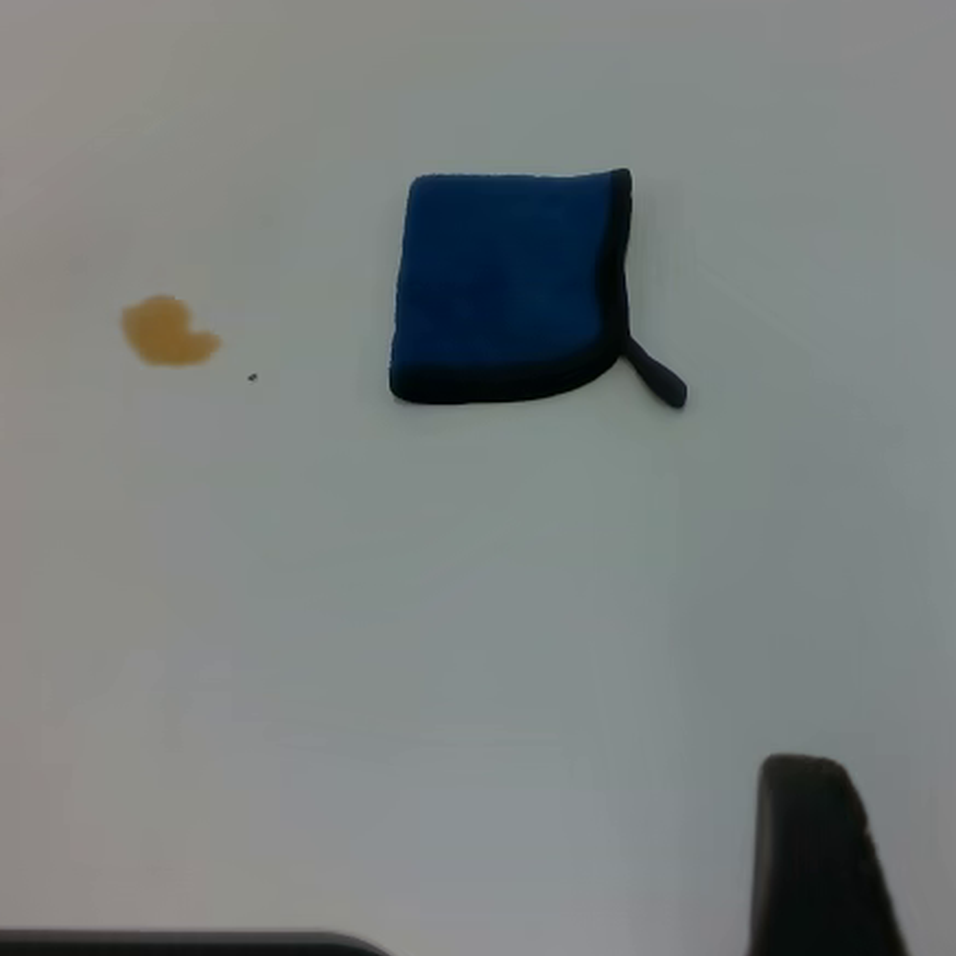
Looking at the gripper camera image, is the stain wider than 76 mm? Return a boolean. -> false
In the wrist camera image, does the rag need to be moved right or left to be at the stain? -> left
